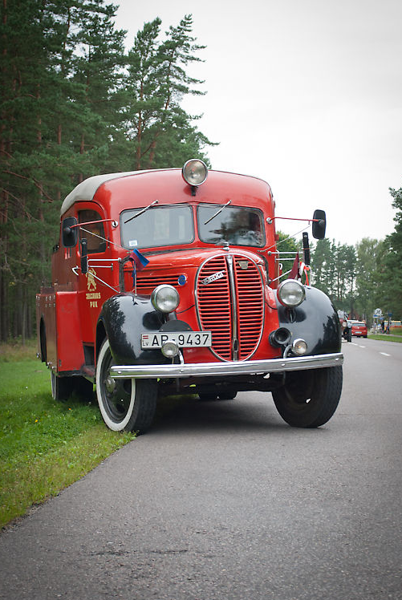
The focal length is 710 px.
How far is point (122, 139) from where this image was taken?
3979 centimetres

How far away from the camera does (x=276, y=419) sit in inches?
340

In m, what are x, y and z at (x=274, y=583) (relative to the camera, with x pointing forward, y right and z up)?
(3.17, 0.33, -1.26)

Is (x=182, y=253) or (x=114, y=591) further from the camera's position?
(x=182, y=253)

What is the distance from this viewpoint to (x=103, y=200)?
28.3 ft

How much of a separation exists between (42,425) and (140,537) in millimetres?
4842

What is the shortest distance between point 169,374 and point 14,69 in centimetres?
2377

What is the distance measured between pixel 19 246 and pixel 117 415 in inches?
995

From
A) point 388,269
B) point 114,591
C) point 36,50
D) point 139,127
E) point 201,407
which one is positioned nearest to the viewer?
point 114,591

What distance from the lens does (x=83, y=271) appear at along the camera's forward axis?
8.61m

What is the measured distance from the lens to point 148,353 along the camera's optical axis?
6962mm

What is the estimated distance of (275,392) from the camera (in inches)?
329

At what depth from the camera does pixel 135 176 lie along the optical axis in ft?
28.6

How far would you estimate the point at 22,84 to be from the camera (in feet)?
95.8

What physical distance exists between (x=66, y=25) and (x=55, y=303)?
27726 millimetres

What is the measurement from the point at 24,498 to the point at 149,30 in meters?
39.1

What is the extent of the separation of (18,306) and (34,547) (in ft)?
156

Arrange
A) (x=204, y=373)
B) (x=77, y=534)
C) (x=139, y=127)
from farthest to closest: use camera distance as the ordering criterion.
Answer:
1. (x=139, y=127)
2. (x=204, y=373)
3. (x=77, y=534)

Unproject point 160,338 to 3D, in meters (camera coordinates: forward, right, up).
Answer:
(6.88, -0.39, -0.37)

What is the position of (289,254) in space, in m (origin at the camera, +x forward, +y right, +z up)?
(9.08, 1.12, 0.58)

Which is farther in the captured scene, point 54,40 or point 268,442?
point 54,40

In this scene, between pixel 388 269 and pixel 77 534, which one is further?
pixel 388 269

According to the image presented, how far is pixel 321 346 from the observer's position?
7.41 m
